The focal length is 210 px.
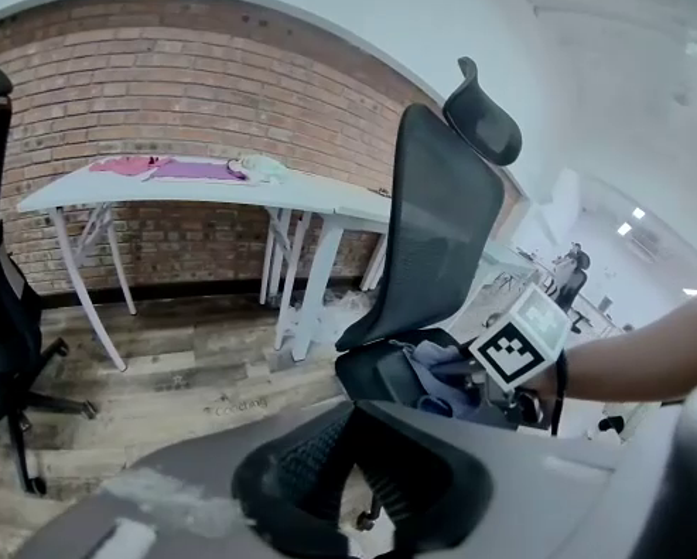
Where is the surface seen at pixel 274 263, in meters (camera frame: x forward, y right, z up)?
(1.149, -0.407, 0.089)

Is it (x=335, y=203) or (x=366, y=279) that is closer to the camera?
(x=335, y=203)

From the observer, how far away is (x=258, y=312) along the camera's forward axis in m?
1.136

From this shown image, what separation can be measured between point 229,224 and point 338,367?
87.5 cm

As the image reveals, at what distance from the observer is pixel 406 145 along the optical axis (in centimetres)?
32.8

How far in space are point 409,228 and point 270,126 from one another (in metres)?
0.833

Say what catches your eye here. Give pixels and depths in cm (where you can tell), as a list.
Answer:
- brick wall [173, 109]
- cloth [429, 377]: 28.9 cm
- armrest [446, 490]

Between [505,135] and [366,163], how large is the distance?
801 millimetres

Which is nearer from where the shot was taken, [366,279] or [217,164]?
[217,164]

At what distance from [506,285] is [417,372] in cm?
355.3

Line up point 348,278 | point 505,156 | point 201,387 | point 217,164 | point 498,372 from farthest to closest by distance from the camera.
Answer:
point 348,278 → point 201,387 → point 217,164 → point 505,156 → point 498,372

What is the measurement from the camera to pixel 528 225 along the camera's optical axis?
2388 millimetres

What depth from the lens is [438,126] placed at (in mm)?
354

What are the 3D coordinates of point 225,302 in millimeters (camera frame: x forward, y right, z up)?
(1111, -701, -120)

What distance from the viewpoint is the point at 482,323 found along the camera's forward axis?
1953 millimetres

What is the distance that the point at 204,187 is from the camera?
0.418 meters

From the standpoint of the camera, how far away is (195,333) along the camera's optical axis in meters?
0.878

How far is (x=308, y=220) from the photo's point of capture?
66.3 cm
